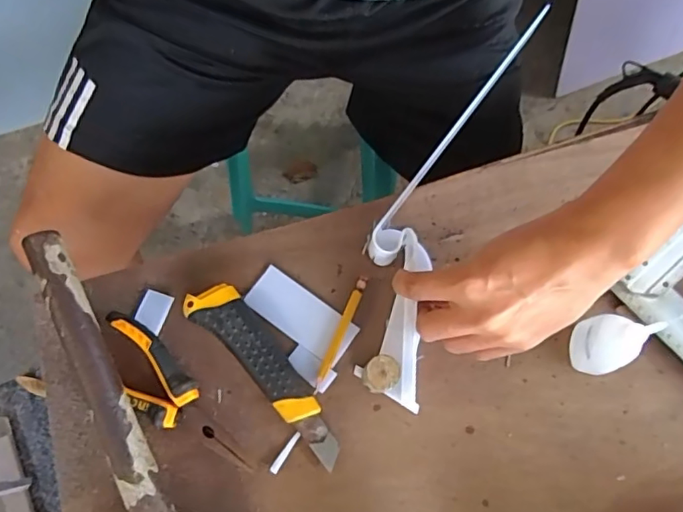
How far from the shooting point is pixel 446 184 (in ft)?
1.571

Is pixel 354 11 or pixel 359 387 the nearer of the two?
pixel 359 387

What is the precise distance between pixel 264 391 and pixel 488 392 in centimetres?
17.6

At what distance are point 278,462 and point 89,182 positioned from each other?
1.058ft

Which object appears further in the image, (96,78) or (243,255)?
(96,78)

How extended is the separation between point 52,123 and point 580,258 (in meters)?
0.495

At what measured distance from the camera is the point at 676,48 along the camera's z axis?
1.320 meters

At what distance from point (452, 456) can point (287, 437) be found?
12.8cm

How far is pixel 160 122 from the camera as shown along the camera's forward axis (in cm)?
52.6

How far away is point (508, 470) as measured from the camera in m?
0.408

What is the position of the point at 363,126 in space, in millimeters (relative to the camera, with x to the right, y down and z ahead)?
(30, -171, 709)

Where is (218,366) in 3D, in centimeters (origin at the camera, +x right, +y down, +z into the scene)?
(-9.8, 8.8, 42.8)

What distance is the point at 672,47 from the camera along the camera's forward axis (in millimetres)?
1317

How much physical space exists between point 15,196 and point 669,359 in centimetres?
135.5

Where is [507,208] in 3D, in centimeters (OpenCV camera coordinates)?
(14.5, -4.2, 47.0)

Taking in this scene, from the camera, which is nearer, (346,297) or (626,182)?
(626,182)

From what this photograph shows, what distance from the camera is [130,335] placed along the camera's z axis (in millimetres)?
414

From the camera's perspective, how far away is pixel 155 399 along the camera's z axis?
396mm

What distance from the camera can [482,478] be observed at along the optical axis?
0.406m

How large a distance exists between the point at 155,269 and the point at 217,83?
20.4cm

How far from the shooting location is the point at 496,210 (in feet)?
1.535

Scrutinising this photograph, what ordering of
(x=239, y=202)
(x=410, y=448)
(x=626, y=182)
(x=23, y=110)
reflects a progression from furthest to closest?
(x=23, y=110), (x=239, y=202), (x=410, y=448), (x=626, y=182)

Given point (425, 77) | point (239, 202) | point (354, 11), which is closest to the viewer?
point (354, 11)
